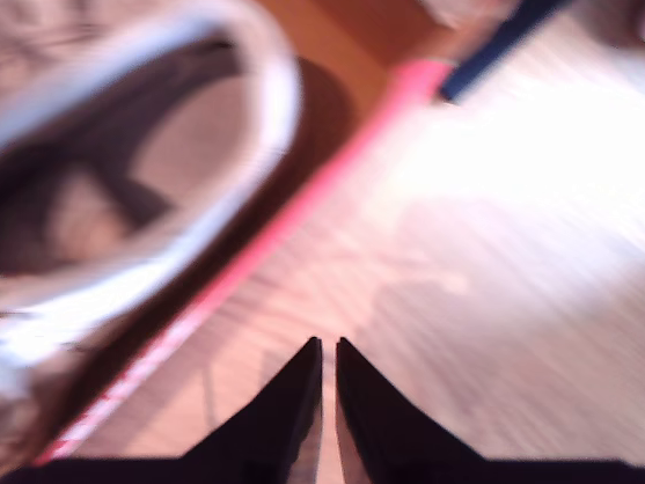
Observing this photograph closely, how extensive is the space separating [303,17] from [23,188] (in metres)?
0.16

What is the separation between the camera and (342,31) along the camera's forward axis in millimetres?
269

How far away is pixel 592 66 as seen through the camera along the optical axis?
291 mm

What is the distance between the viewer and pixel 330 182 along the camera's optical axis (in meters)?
0.27

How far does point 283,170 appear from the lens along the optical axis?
0.27 metres

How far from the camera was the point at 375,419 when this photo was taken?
90mm

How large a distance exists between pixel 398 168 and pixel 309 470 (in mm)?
192

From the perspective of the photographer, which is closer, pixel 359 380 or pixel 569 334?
pixel 359 380

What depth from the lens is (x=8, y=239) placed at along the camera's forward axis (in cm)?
24.3

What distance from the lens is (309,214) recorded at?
266 mm

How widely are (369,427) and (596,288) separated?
0.24m

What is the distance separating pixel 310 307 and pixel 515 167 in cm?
13.2

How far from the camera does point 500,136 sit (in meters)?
0.28

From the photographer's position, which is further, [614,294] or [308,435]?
[614,294]

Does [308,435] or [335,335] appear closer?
[308,435]

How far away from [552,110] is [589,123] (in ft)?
0.07

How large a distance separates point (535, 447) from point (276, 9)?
25.9 cm

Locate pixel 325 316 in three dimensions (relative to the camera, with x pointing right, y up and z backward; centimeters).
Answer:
(0.2, -3.7, -26.3)

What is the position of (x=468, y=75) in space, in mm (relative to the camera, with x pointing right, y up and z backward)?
(76, 87, -275)

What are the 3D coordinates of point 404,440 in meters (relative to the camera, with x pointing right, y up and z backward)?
(0.013, -0.031, -0.083)

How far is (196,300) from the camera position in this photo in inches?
9.97
